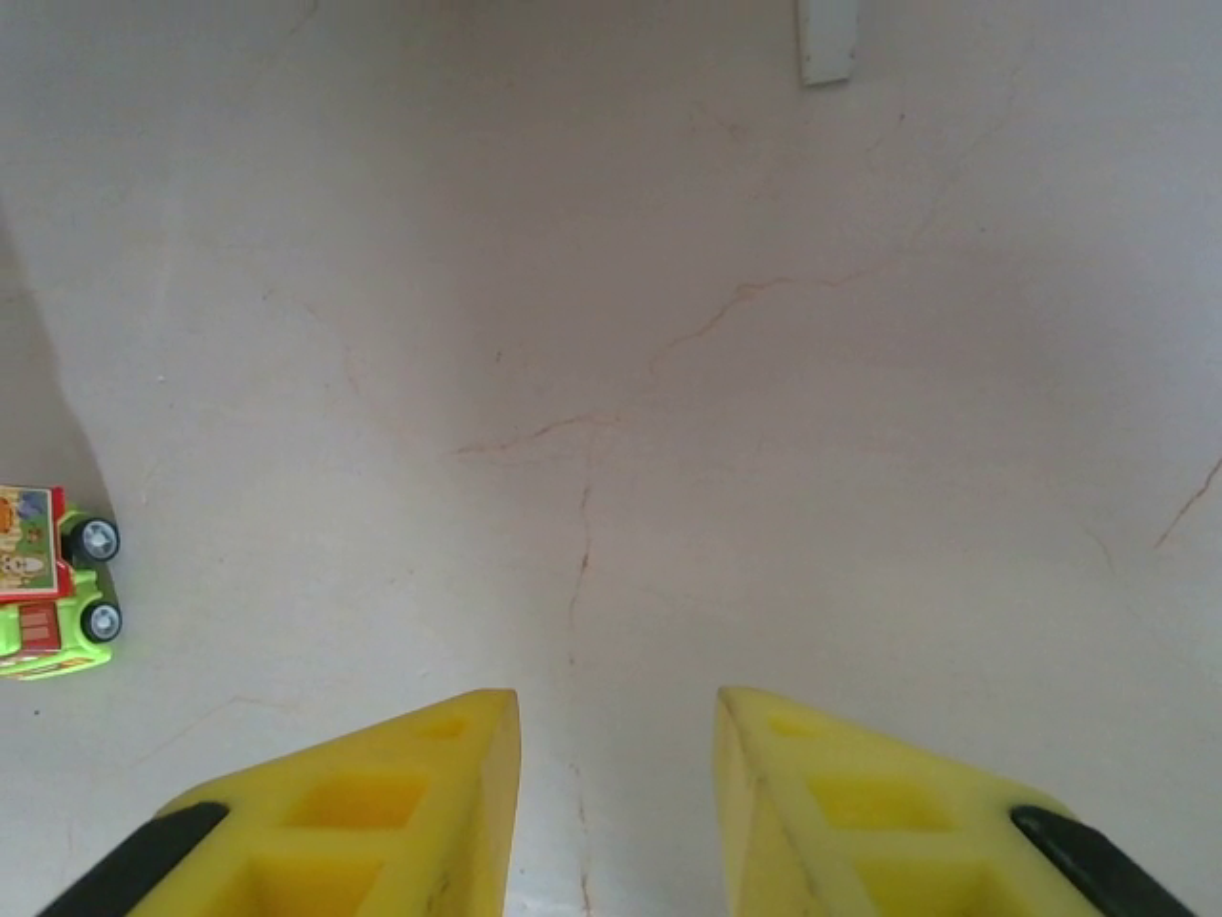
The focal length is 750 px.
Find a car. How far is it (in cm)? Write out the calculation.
Position in the image: (62, 619)
Edges: (61, 488), (61, 673)
Apparent span = 673 - 488 = 185 px
Actual span ≈ 5.0 cm
Distance from the camera = focal length × actual span / apparent span = 750 × 5.0 / 185 = 20.3 cm
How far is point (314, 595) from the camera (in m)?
0.20
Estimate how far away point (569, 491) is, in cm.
18.4
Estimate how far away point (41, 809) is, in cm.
20.8
